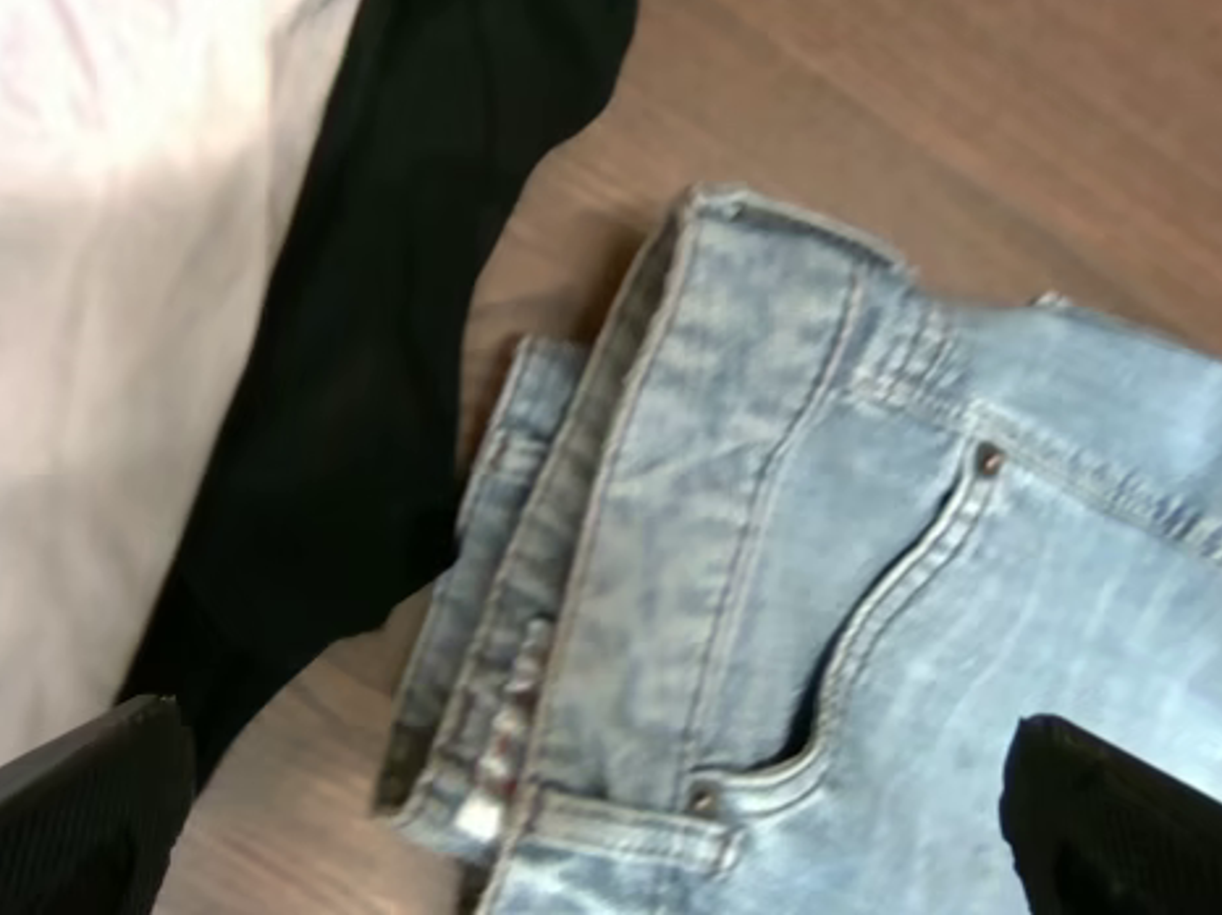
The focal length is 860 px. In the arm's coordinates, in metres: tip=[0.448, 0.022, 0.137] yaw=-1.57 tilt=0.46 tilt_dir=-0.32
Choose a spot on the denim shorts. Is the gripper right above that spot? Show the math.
Denim shorts: at (877, 517)
Spot straight below the gripper: (521, 564)
Gap right in the picture ≈ 0.093 m
Gap up in the picture ≈ 0.013 m
Picture right, in the arm's axes = (cos(yaw), sin(yaw)) = (cos(-1.57), sin(-1.57)) = (0.001, -1.000)
Picture up, in the arm's axes = (-sin(yaw), cos(yaw)) = (1.000, 0.001)
Move = gap right × picture right + gap up × picture up = 0.093 × (0.001, -1.000) + 0.013 × (1.000, 0.001) = (0.013, -0.093) m
Goal = tip + move = (0.448, 0.022) + (0.013, -0.093) = (0.461, -0.071) m
Distance to move = √(0.013² + (-0.093)²) = 0.094 m
Lined up (within 0.02 m)? 0.094 ≥ 0.02, so no
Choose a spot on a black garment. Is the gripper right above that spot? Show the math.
Black garment: at (486, 48)
Spot straight below the gripper: (521, 564)
Gap right in the picture ≈ -0.010 m
Gap up in the picture ≈ 0.130 m
Picture right, in the arm's axes = (cos(yaw), sin(yaw)) = (cos(-1.57), sin(-1.57)) = (0.001, -1.000)
Picture up, in the arm's axes = (-sin(yaw), cos(yaw)) = (1.000, 0.001)
Move = gap right × picture right + gap up × picture up = -0.010 × (0.001, -1.000) + 0.130 × (1.000, 0.001) = (0.130, 0.010) m
Goal = tip + move = (0.448, 0.022) + (0.130, 0.010) = (0.578, 0.032) m
Distance to move = √(0.130² + 0.010²) = 0.130 m
Lined up (within 0.02 m)? 0.130 ≥ 0.02, so no
